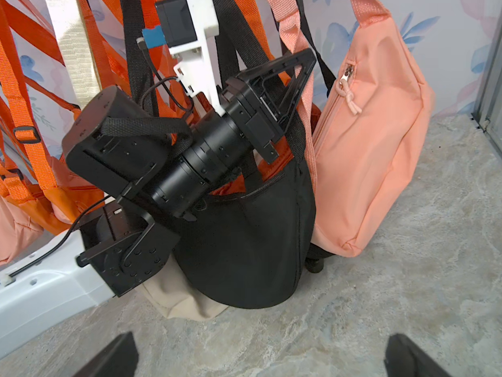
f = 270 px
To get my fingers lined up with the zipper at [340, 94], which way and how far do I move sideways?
My estimate is 0.092 m right.
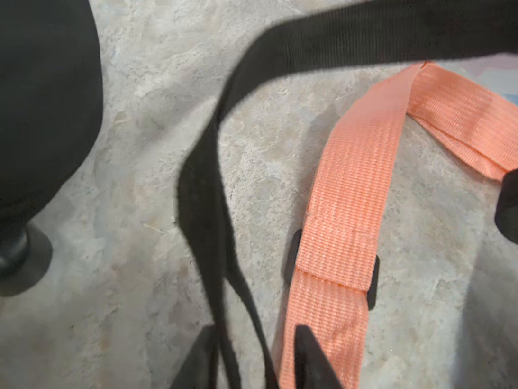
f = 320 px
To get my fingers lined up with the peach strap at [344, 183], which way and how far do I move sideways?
My estimate is 0.047 m right.
